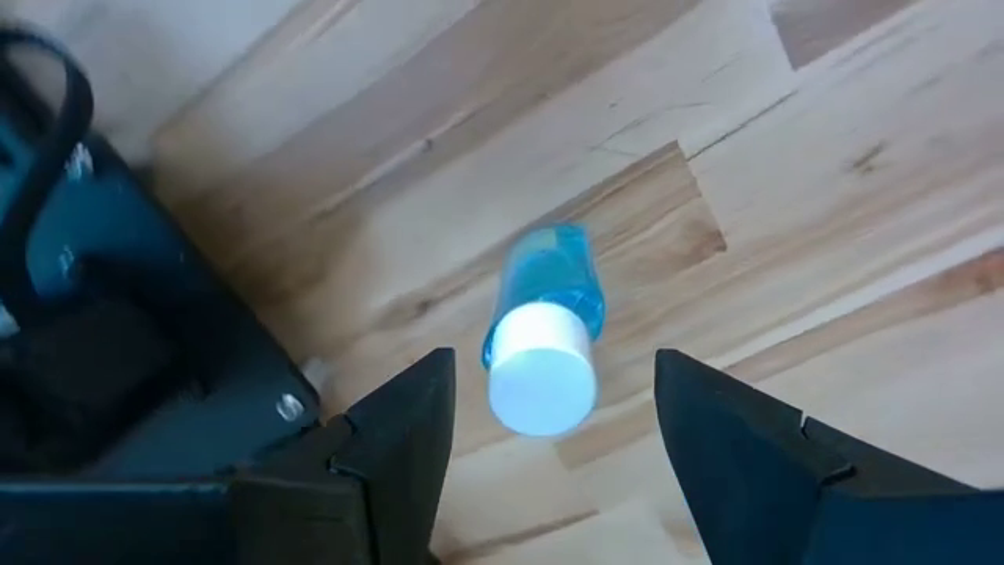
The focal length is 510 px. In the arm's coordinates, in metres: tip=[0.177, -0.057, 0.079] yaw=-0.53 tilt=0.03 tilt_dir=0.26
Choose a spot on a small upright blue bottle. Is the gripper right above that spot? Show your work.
Small upright blue bottle: at (546, 314)
Going straight down, the gripper lands at: (552, 375)
Error right in the picture ~ -0.002 m
Error up in the picture ~ 0.013 m
Picture right, in the arm's axes = (cos(yaw), sin(yaw)) = (cos(-0.53), sin(-0.53)) = (0.863, -0.506)
Picture up, in the arm's axes = (-sin(yaw), cos(yaw)) = (0.506, 0.863)
Move = error right * picture right + error up * picture up = -0.002 * (0.863, -0.506) + 0.013 * (0.506, 0.863) = (0.005, 0.012) m
Target = tip + move = (0.177, -0.057) + (0.005, 0.012) = (0.182, -0.045) m
Distance to move = sqrt(0.005**2 + 0.012**2) = 0.013 m
Lined up (within 0.02 m)? 0.013 < 0.02, so yes
